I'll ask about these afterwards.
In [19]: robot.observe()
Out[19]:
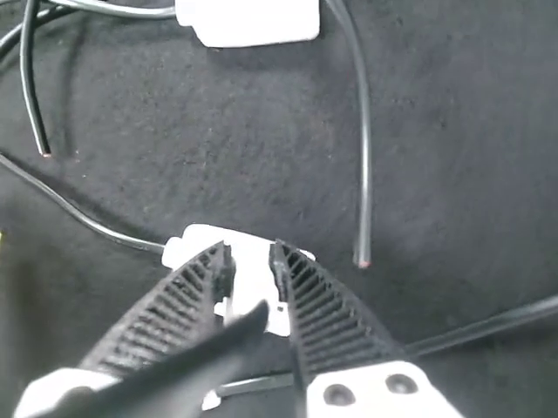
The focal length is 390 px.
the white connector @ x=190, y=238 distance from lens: 6 in
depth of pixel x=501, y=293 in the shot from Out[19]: 5 in
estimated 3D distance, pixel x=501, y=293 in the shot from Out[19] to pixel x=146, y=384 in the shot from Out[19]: 5 in
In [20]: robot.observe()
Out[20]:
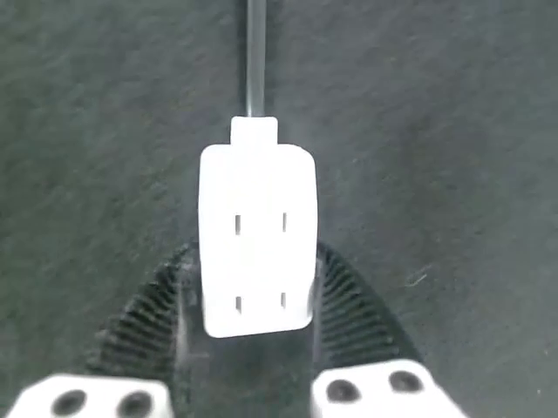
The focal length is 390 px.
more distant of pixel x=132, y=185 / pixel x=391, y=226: pixel x=391, y=226
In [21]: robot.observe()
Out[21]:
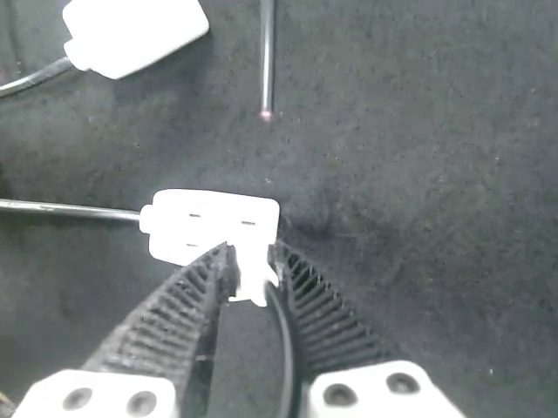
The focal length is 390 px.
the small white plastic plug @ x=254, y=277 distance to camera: 5 in
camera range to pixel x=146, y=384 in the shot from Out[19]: 3 in
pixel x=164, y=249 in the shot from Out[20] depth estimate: 4 in
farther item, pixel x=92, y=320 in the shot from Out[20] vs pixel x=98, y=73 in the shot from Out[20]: pixel x=92, y=320 in the shot from Out[20]
